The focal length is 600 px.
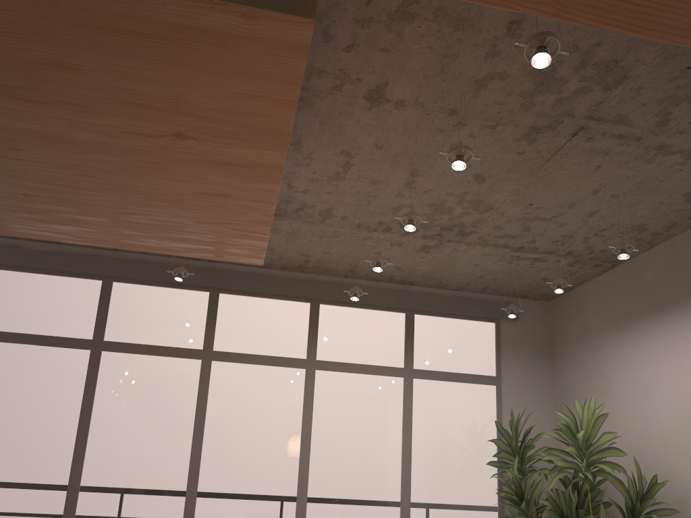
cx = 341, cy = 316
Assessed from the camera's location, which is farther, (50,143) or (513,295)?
(513,295)

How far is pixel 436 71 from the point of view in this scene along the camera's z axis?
121 inches

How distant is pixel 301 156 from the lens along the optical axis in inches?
156

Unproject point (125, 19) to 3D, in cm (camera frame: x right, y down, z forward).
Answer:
(-64, -88, 176)

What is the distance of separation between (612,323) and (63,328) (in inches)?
202

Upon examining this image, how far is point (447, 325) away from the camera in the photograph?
20.9 feet

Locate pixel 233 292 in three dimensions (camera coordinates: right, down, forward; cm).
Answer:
(-109, -25, 599)

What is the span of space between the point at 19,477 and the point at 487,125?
15.7ft

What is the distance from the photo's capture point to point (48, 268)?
5660mm

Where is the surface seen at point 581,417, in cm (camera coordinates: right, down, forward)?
(191, 80, 473)

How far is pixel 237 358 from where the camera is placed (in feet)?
19.1

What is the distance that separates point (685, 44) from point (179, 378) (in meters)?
4.82

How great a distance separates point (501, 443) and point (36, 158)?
4578 mm

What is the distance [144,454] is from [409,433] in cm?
255

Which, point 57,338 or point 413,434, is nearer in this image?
point 57,338

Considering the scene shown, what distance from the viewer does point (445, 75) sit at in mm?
3097

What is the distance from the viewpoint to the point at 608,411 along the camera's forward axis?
17.9 feet

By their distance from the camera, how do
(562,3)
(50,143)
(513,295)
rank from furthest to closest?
1. (513,295)
2. (50,143)
3. (562,3)

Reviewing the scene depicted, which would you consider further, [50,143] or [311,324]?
[311,324]

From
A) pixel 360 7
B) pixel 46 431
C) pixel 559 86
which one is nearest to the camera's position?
pixel 360 7

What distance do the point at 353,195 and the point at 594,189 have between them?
66.9 inches

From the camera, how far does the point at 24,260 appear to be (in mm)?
5634

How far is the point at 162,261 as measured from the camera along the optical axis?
5.94 metres
